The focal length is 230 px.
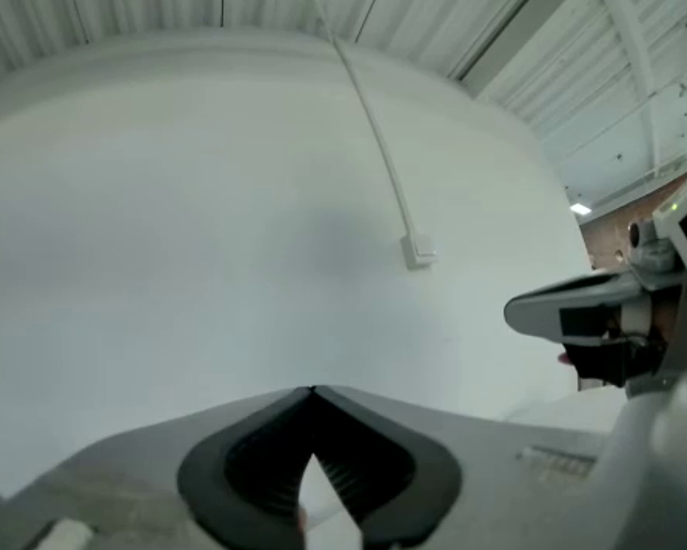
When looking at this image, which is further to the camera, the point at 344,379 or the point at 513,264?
the point at 513,264

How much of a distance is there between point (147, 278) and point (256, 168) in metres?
0.377

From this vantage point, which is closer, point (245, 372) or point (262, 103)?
point (245, 372)

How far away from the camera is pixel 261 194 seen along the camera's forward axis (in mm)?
524

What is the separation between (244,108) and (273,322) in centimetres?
64.1

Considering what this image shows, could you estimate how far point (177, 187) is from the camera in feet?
1.460

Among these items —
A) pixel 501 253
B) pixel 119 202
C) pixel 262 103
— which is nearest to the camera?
pixel 119 202

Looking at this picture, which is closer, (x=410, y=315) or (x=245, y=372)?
(x=245, y=372)

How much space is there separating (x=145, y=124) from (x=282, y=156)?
424mm

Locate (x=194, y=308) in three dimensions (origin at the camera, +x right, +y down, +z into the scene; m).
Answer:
(-0.299, 0.073, 0.409)

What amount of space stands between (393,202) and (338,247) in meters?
0.249

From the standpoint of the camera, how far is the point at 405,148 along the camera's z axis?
2.570 feet

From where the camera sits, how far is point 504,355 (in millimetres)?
732

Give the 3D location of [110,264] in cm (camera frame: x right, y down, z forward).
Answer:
(-49.5, -1.9, 34.8)

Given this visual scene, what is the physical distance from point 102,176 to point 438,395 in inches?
41.59

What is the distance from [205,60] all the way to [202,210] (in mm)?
675

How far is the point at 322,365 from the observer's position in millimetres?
488

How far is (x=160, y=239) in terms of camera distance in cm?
40.7

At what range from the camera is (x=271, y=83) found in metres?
0.638

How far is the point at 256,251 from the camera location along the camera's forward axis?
48.8 centimetres

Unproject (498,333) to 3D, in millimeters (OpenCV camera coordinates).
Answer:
(535, 201, 739)

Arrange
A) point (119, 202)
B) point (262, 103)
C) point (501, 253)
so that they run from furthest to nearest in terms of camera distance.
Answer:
point (501, 253), point (262, 103), point (119, 202)

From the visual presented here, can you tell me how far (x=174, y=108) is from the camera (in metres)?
0.481
